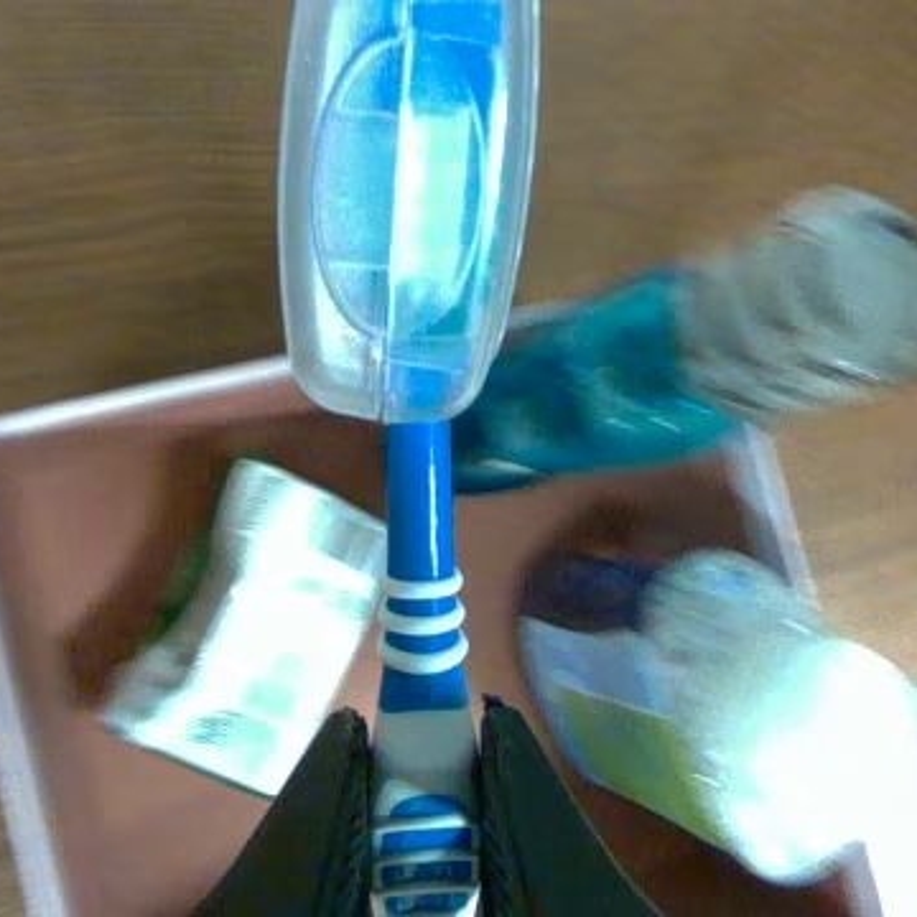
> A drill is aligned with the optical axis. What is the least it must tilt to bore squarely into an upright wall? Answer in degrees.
70
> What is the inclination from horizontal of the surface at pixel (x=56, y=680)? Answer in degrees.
4
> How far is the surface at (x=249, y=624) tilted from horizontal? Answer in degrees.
8
